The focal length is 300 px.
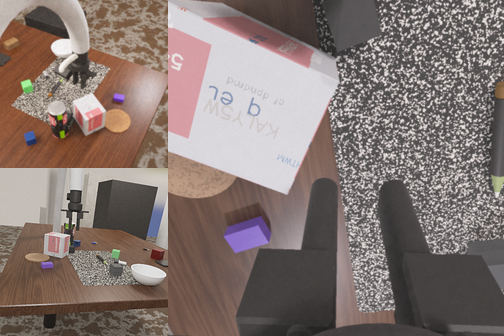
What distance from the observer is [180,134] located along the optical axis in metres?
0.153

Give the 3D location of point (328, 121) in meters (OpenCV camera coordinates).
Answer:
(-0.007, -0.038, 0.244)

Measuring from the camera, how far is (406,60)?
0.732 ft

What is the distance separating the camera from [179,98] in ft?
0.474

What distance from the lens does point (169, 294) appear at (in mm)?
335

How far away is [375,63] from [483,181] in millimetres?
149

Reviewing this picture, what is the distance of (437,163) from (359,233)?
0.103 m

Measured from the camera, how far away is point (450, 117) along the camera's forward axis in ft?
0.805

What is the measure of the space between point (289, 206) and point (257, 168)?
12.4cm

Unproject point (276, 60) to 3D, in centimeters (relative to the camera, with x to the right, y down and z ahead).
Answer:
(-2.8, -5.0, 13.8)

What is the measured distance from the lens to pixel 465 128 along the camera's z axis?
0.250 meters

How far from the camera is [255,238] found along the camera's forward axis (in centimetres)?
28.2

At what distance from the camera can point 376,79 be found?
0.751 feet

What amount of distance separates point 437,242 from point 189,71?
27.3cm

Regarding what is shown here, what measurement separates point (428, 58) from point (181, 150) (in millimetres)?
181

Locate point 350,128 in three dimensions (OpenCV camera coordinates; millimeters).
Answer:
(12, -32, 247)

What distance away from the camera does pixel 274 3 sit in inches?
8.02
